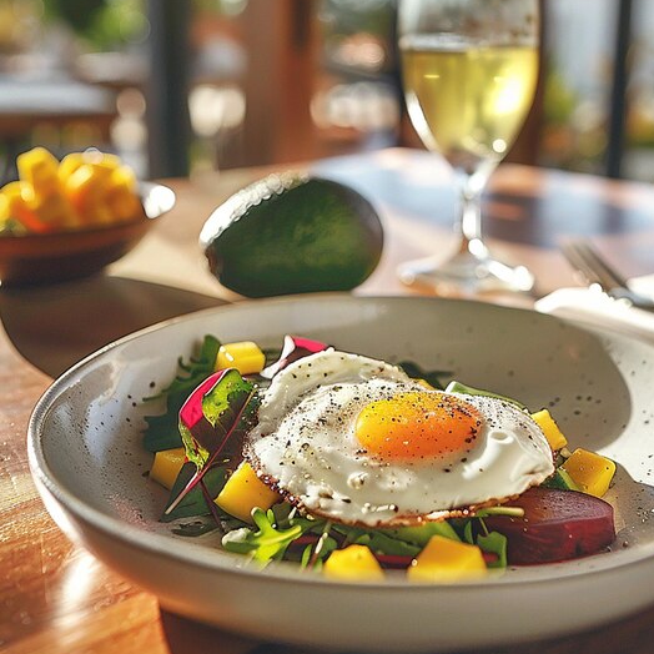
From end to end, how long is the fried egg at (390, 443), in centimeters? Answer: Around 10.1 centimeters, longest side.
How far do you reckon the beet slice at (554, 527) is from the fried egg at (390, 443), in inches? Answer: It comes to 2.6 inches.
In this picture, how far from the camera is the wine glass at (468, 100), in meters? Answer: It's about 0.780 meters away.
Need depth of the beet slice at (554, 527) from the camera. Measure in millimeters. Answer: 458 millimeters.
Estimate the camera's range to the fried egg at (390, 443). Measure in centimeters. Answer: Looks like 49.1 centimeters.
